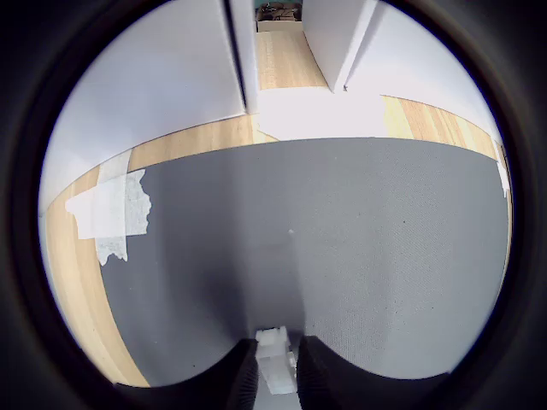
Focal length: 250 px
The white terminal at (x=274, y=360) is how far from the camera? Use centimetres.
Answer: 5.9 cm from the camera.
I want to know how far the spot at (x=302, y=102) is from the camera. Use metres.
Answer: Depth: 0.099 m.
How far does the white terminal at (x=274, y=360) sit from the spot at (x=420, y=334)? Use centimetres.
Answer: approx 8.7 cm
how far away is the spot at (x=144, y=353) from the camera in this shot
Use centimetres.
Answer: About 8.3 cm from the camera.
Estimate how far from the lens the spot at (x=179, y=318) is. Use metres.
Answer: Its depth is about 0.087 m.
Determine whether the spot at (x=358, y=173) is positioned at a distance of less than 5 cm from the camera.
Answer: No
